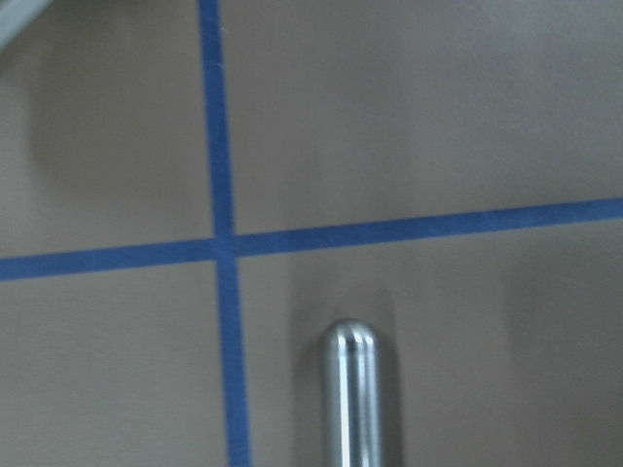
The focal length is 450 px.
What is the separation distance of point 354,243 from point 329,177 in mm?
32

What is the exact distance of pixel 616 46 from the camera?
0.708 ft

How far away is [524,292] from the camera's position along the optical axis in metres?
0.203

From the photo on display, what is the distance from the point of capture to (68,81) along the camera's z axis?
0.670 ft

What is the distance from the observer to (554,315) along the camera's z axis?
20.3cm

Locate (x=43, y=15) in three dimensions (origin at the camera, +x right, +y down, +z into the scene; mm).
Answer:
(-123, -102, 207)

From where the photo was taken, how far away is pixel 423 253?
0.666 feet

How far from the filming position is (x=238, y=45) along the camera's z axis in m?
0.209

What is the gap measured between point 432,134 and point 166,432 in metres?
0.175

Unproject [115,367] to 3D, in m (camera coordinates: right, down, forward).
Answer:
(-0.084, 0.056, 0.193)

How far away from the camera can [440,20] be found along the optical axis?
8.41 inches

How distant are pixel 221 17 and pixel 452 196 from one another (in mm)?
134

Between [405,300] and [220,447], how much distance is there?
0.101 metres

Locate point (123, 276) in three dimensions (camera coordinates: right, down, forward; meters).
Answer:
(-0.082, 0.018, 0.197)

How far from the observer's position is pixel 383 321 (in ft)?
0.654

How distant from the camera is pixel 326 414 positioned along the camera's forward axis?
0.607ft

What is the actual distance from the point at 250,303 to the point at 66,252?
0.083 meters

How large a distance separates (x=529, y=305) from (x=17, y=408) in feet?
0.741
